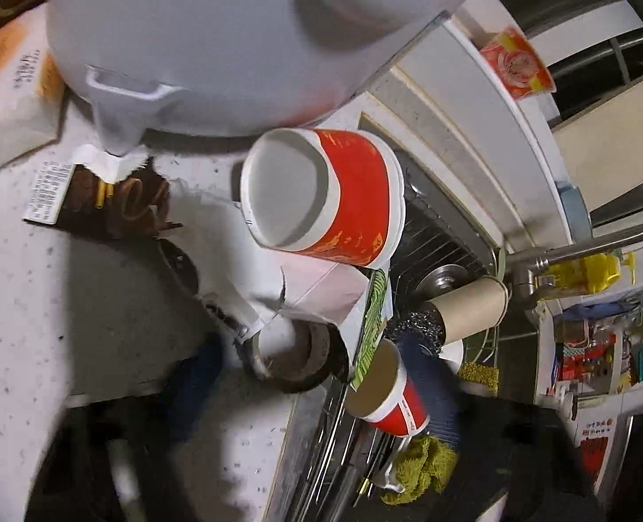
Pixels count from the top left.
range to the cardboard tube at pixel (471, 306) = 26.5 cm
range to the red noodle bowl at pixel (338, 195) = 11.5 cm
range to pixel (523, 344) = 50.3 cm
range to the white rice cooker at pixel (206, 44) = 6.1 cm
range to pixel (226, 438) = 10.8 cm
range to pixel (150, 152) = 11.6 cm
